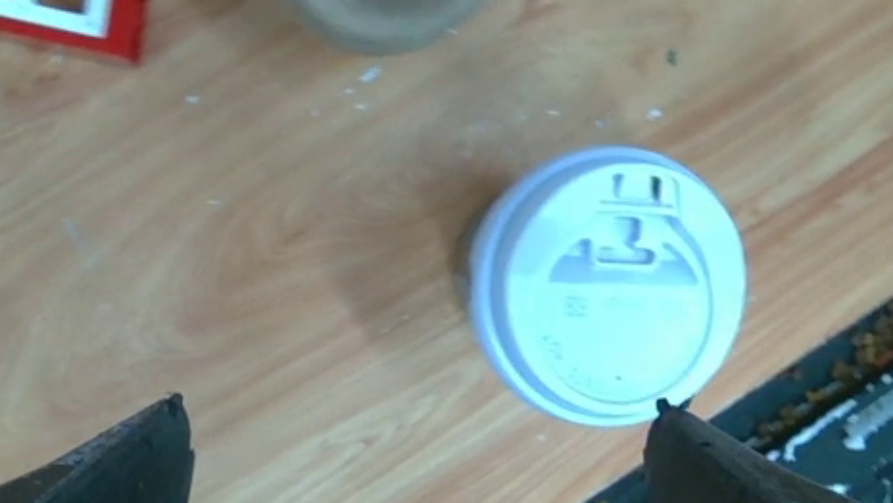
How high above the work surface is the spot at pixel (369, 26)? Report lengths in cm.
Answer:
7.8 centimetres
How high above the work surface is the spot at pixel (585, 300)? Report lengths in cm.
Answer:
10.6 centimetres
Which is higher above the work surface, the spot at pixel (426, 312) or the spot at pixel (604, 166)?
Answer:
The spot at pixel (604, 166)
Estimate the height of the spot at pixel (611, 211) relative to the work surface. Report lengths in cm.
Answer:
10.7 centimetres
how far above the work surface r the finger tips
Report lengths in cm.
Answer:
20.0 centimetres
